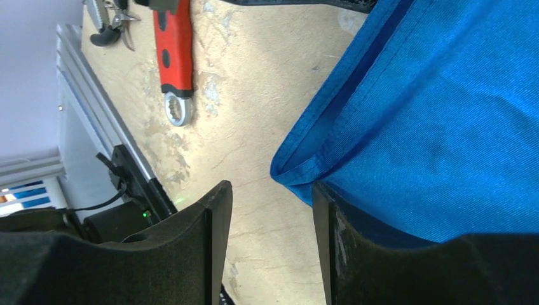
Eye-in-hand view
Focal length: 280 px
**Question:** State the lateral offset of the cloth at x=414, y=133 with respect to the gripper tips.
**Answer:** Right: 6.6 centimeters.

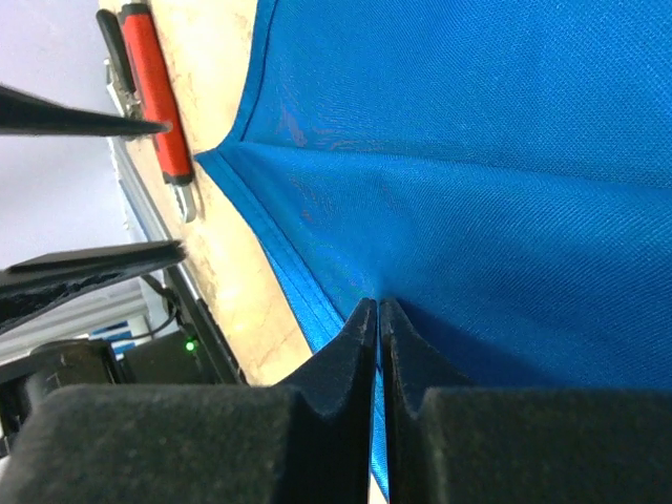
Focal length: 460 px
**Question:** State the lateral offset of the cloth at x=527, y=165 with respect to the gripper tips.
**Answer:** Right: 3.1 centimeters.

